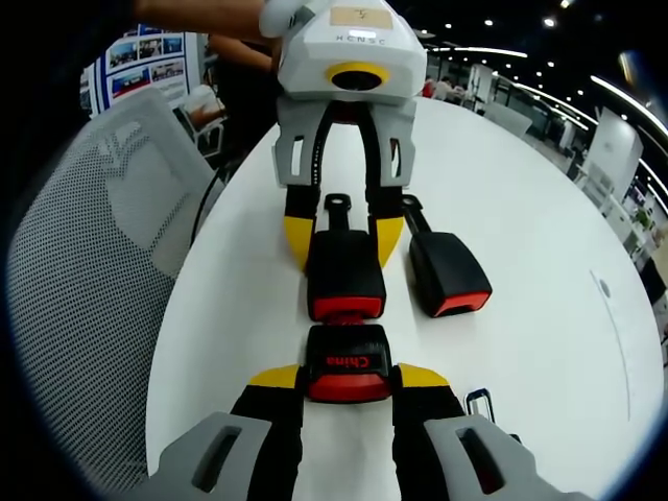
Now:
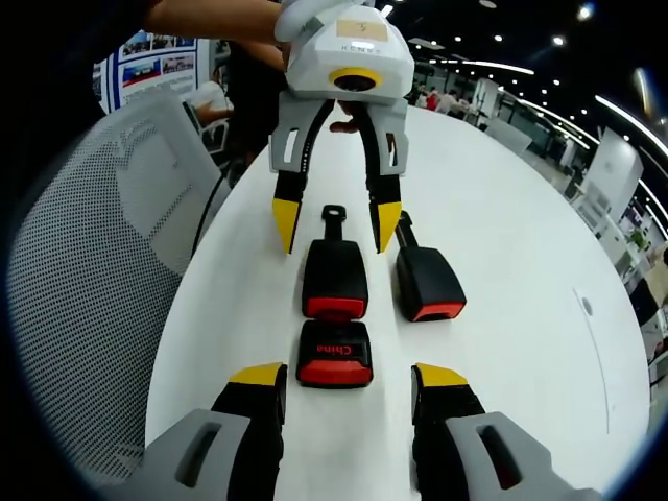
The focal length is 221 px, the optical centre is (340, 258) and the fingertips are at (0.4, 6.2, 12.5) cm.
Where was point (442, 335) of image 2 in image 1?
[466, 329]
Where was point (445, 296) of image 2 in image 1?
[468, 287]
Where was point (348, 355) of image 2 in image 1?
[364, 368]
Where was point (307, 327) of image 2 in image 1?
[314, 333]
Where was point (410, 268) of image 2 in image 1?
[427, 256]
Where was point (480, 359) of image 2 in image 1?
[505, 351]
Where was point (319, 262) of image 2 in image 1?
[326, 256]
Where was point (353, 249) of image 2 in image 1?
[362, 240]
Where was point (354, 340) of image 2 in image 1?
[370, 347]
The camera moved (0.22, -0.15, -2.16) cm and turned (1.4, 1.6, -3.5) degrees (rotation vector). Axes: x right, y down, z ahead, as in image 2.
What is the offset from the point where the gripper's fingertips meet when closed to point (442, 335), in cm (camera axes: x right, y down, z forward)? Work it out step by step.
Same point in image 1: (466, 329)
Lens distortion: too large to triangulate
Estimated depth ≈ 17.4 cm
Right of the camera ≈ 9.1 cm
Down from the camera ≈ 6.9 cm
Offset = (right, down, depth) − fingertips = (9.1, 6.9, 17.4) − (0.4, 6.2, 12.5) = (8.7, 0.7, 4.9) cm
Between the fingers? no
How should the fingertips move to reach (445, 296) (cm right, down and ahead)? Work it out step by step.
Same point in image 1: (468, 287)
Lens distortion: too large to triangulate
Estimated depth ≈ 16.6 cm
Right of the camera ≈ 8.6 cm
Down from the camera ≈ 3.2 cm
Offset = (right, down, depth) − fingertips = (8.6, 3.2, 16.6) − (0.4, 6.2, 12.5) = (8.2, -3.0, 4.1) cm
Between the fingers? no
